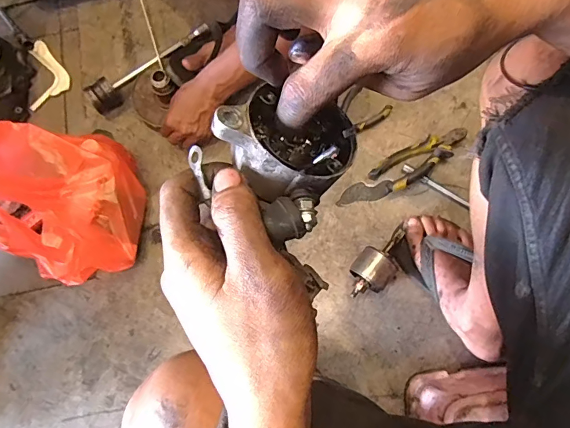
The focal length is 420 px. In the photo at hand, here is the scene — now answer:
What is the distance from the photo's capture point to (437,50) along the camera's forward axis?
0.181 m

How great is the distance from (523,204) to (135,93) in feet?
2.324

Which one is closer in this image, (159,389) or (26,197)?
(159,389)

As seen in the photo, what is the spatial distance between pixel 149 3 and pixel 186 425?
0.879 metres

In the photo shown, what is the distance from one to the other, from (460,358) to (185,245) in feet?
1.970

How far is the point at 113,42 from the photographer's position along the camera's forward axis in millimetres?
867

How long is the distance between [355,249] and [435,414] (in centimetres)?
27.3

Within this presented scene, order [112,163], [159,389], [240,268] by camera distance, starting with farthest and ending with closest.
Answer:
[112,163] > [159,389] > [240,268]

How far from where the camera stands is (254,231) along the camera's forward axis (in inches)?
7.45

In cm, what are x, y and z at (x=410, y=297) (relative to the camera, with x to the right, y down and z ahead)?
(20.6, 13.7, 69.7)

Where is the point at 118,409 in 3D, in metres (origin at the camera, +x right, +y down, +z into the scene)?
(-0.266, 0.312, 0.678)

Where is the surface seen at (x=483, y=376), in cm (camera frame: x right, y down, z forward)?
(29.3, 23.9, 62.6)

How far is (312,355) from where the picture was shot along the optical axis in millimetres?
193

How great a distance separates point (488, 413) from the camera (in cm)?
51.5

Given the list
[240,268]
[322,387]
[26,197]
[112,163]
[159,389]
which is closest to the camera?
[240,268]

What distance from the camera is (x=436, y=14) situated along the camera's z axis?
0.173 metres

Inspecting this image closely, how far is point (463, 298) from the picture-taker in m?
0.579

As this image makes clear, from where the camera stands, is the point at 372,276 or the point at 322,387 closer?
the point at 322,387

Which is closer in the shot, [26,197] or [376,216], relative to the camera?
[26,197]

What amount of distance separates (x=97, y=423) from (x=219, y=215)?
0.648m

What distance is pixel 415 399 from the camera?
0.626 meters

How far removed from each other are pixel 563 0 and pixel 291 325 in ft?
0.616

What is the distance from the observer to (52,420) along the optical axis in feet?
2.234
